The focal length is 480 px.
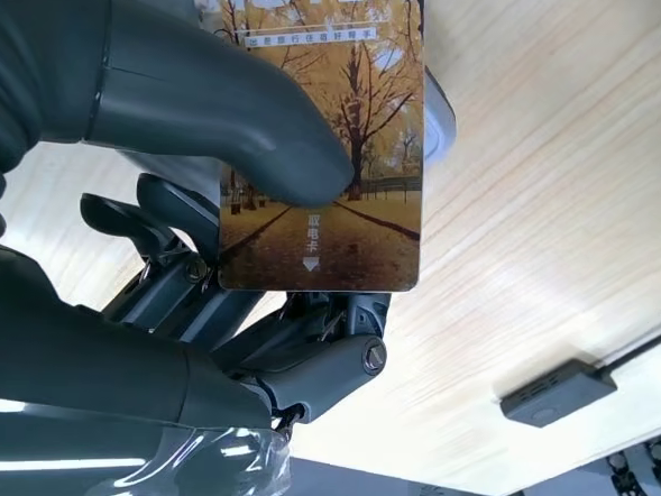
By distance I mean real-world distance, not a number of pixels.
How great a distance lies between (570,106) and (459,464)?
370 mm

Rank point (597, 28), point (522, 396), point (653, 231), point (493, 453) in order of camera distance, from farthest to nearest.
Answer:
1. point (493, 453)
2. point (522, 396)
3. point (653, 231)
4. point (597, 28)

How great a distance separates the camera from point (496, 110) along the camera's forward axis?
0.187m

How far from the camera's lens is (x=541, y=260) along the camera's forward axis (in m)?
0.253

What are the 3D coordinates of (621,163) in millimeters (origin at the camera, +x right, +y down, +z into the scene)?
(128, -37, 210)

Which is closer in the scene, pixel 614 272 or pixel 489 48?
pixel 489 48

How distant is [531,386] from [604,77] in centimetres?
24.4

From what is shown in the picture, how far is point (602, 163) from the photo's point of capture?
0.209 metres

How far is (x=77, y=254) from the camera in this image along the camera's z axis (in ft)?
0.727

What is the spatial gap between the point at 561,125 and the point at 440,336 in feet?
0.478

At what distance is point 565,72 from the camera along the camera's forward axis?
0.582 ft

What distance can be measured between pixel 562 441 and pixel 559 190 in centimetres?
32.3

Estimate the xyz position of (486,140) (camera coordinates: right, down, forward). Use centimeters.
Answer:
(6.4, -4.4, 19.6)

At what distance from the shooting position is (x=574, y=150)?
0.667 feet

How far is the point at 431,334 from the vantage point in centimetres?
29.1

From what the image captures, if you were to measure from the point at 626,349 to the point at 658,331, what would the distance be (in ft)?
0.077

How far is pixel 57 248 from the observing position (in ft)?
0.716

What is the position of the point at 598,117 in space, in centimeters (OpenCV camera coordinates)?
(10.8, -5.3, 19.2)

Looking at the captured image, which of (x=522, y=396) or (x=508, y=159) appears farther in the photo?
(x=522, y=396)

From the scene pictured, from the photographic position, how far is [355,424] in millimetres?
365

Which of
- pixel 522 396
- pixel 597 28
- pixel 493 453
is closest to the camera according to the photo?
pixel 597 28

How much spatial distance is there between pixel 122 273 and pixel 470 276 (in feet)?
0.575

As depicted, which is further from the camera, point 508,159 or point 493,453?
point 493,453
